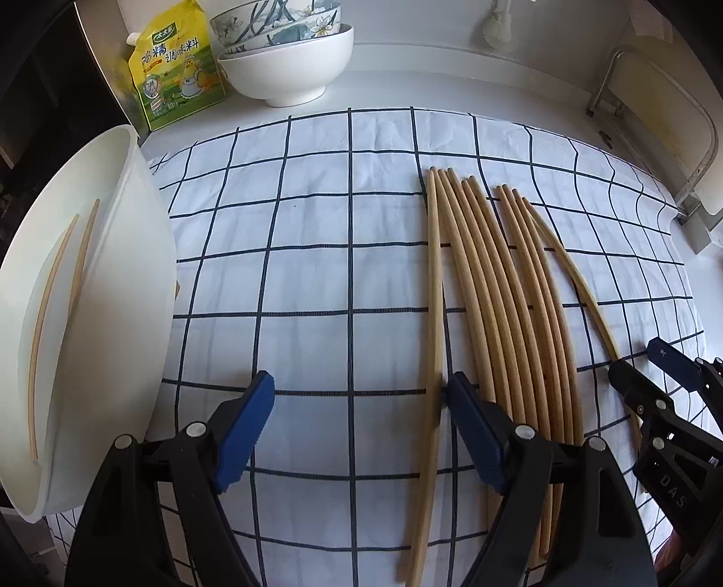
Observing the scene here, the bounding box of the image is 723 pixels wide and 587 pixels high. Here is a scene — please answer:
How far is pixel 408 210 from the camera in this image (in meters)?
0.159

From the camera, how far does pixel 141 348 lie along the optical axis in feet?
0.305

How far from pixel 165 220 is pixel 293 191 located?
0.280 feet

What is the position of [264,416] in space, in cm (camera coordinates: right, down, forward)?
(-3.9, 4.5, 9.9)

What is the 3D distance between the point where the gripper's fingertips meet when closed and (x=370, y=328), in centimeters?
2.3

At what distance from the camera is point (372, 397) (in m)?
0.119

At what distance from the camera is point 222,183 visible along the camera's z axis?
17.4 centimetres

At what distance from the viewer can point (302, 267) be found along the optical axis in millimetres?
146

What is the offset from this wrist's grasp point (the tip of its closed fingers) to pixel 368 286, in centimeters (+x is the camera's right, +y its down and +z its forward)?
(0.4, -4.3, 1.0)

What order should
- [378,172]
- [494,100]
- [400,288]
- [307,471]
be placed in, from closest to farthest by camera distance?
[307,471]
[400,288]
[378,172]
[494,100]

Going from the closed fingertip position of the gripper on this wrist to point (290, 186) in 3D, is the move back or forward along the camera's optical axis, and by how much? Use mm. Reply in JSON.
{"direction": "forward", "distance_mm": 38}

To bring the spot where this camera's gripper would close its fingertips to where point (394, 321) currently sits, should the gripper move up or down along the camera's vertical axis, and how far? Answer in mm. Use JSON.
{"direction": "up", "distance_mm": 26}

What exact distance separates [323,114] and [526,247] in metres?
0.172

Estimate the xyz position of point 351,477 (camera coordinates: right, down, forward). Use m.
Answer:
(-0.004, 0.077, 0.105)

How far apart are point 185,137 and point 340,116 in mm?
199

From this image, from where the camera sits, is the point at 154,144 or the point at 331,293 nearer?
the point at 331,293

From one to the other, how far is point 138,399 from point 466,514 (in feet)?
0.534

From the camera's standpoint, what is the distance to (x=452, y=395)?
10.9 centimetres

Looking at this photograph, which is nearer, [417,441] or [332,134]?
[417,441]

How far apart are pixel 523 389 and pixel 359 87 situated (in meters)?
0.316

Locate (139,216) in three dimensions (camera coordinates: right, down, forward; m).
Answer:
(-0.100, -0.039, 0.091)

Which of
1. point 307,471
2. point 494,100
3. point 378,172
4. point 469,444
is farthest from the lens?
point 494,100

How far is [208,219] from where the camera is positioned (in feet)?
0.540

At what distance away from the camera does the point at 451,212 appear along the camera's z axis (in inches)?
6.02

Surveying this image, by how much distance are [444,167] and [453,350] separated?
12.7 cm

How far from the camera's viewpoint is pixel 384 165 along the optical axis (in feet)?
0.565

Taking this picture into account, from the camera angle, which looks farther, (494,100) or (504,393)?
(494,100)
